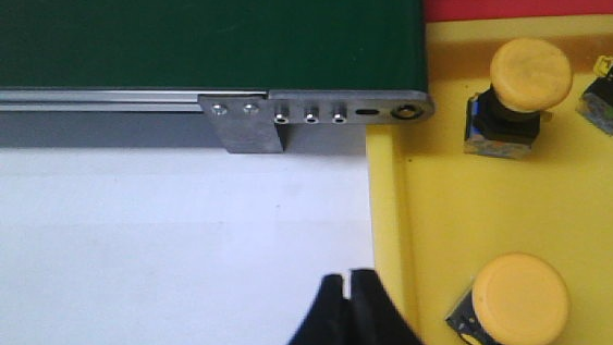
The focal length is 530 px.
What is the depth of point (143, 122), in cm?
32.8
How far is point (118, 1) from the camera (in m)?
0.273
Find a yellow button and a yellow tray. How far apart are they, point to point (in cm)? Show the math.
Yellow button: pixel (518, 292), depth ≈ 21.5 cm
Yellow tray: pixel (603, 207), depth ≈ 30.7 cm
Offset across the image ≈ 8.2 cm
Depth offset = 30.7 - 21.5 = 9.2 cm
Total distance = √(offset across the image² + depth offset²) = √(8.2² + 9.2²) = 12.3 cm
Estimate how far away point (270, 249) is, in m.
0.301
